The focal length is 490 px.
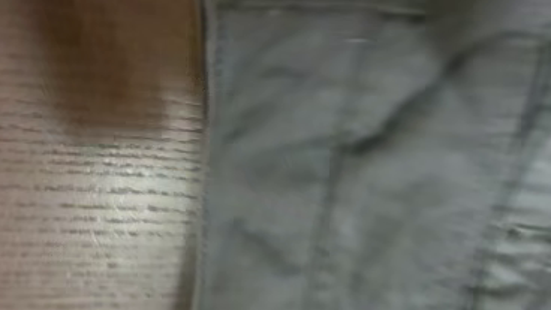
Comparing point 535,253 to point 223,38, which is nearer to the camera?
point 223,38

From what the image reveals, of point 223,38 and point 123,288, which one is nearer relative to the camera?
point 223,38

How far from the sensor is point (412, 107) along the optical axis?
154mm

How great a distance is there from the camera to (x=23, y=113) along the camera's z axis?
0.144 meters

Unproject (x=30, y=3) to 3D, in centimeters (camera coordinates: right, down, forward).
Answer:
(-6.2, -3.9, 13.4)

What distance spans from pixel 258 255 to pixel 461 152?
78 millimetres

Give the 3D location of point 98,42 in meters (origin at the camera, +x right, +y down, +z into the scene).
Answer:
(-0.048, -0.030, 0.140)

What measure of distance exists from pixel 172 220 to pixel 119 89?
4.5 cm

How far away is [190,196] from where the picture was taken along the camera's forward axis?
0.522 ft

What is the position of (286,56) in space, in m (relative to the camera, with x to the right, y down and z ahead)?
(0.004, -0.029, 0.147)

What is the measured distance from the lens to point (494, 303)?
174mm

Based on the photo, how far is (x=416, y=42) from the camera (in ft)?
0.485

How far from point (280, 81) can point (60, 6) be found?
0.202 feet

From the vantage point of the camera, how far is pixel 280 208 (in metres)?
0.163

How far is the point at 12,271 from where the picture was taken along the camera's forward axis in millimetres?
160

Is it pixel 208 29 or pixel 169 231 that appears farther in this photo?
pixel 169 231

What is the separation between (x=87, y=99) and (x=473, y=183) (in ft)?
0.418

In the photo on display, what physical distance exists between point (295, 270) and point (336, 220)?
23mm

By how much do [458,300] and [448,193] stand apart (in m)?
0.042

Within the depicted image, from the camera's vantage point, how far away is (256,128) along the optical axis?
0.506 feet

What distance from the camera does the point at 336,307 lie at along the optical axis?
0.564ft
